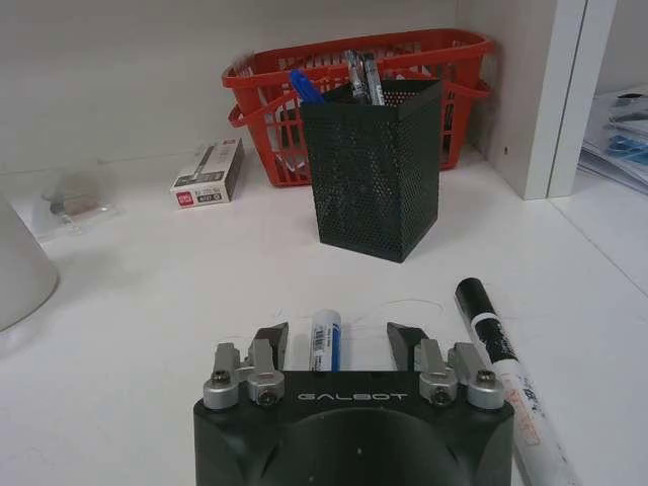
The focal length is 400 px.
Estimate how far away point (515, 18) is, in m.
0.31
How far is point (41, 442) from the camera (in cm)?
19.2
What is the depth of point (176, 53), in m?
0.48
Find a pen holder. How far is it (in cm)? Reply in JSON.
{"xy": [372, 154], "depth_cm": 24.3}
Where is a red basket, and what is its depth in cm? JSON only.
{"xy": [447, 55], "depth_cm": 31.8}
